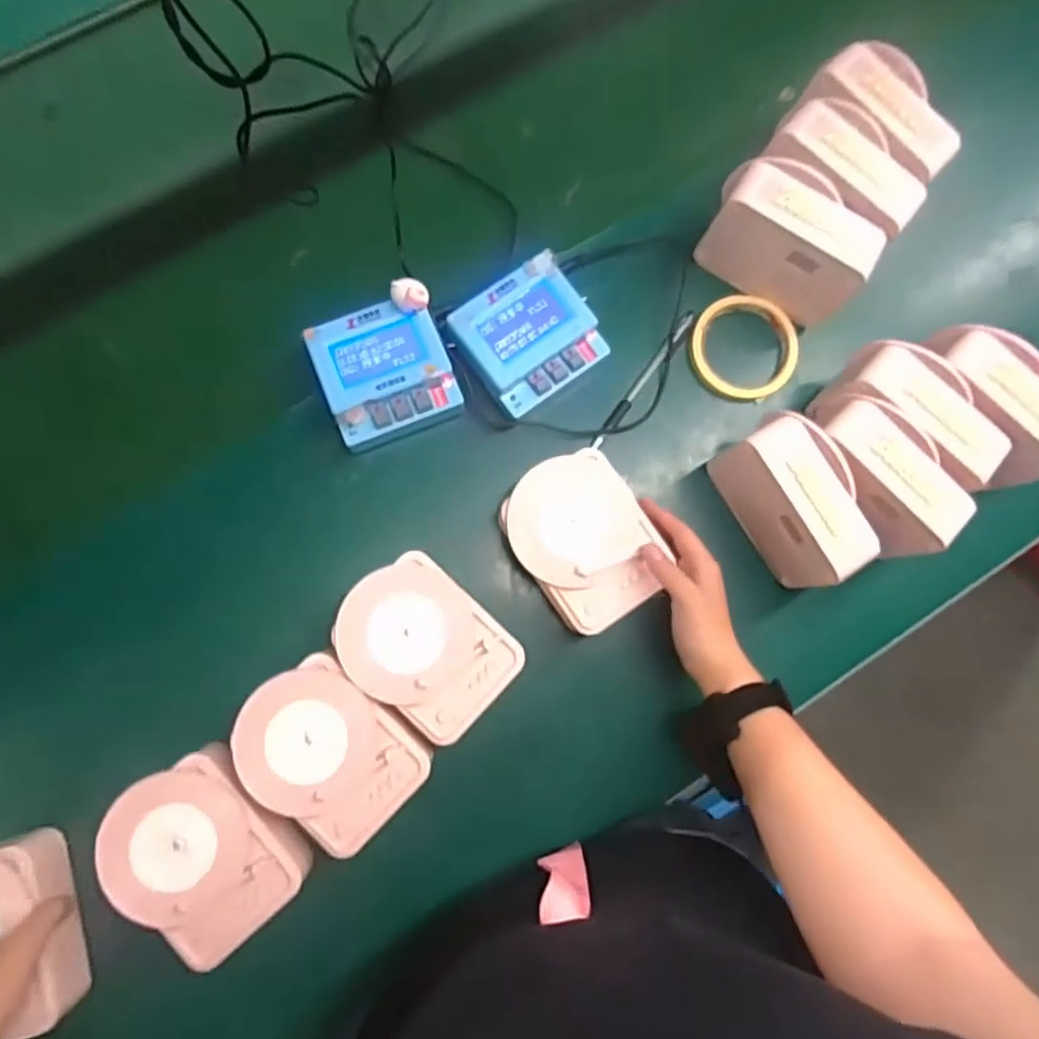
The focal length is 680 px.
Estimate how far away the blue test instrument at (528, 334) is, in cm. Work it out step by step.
Edges: (475, 372), (583, 298)
True span ≈ 10.9 cm
Apparent span = √((583 - 475)² + (372 - 298)²) = 131 px
Depth = focal length × true span / apparent span = 680 × 10.9 / 131 = 56.6 cm
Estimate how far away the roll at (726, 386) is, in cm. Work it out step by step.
Edges: (688, 348), (799, 348)
True span ≈ 9.7 cm
Apparent span = 799 - 688 = 111 px
Depth = focal length × true span / apparent span = 680 × 9.7 / 111 = 59.4 cm
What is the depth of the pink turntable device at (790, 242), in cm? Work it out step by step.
Edges: (723, 199), (866, 283)
True span ≈ 13.8 cm
Apparent span = √((866 - 723)² + (283 - 199)²) = 166 px
Depth = focal length × true span / apparent span = 680 × 13.8 / 166 = 56.5 cm
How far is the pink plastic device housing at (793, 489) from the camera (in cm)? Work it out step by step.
Edges: (754, 431), (851, 576)
True span ≈ 13.8 cm
Apparent span = √((851 - 754)² + (576 - 431)²) = 174 px
Depth = focal length × true span / apparent span = 680 × 13.8 / 174 = 53.9 cm
